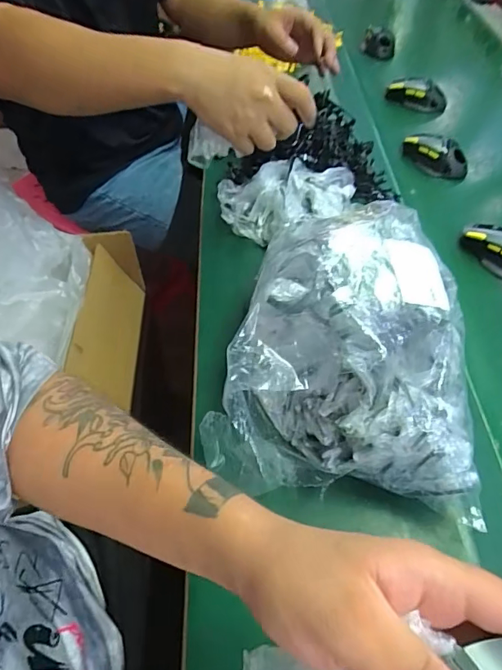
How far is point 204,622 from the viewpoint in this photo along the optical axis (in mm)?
370

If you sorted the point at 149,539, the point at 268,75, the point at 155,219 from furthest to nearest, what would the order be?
1. the point at 155,219
2. the point at 268,75
3. the point at 149,539

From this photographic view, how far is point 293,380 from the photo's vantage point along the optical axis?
36.6 centimetres

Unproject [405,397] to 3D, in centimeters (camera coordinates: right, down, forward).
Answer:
(12.5, 5.0, 36.7)

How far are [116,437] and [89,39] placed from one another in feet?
1.457

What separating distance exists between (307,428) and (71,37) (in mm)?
495

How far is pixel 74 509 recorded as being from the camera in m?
0.315

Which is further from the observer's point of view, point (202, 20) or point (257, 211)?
point (202, 20)

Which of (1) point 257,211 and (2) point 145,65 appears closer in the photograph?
(2) point 145,65

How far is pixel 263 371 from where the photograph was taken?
0.366m

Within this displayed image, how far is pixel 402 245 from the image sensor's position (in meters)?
0.410

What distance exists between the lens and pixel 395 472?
0.377 metres

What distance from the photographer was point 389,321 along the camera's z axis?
0.375 m

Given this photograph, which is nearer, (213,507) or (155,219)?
(213,507)

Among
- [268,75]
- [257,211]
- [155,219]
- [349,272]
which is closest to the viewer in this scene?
[349,272]

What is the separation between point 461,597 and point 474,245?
1.648 feet

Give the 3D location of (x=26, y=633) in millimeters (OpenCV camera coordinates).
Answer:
(-143, 190, 288)

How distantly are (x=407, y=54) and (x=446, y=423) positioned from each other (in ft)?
4.273

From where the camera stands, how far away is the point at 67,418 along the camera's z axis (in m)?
0.314

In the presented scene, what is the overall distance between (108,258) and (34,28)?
41.5 centimetres

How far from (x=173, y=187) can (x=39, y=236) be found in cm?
26.9

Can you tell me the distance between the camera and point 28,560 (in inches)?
13.73

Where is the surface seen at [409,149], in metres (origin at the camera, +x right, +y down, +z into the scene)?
(0.252, -0.295, 0.719)
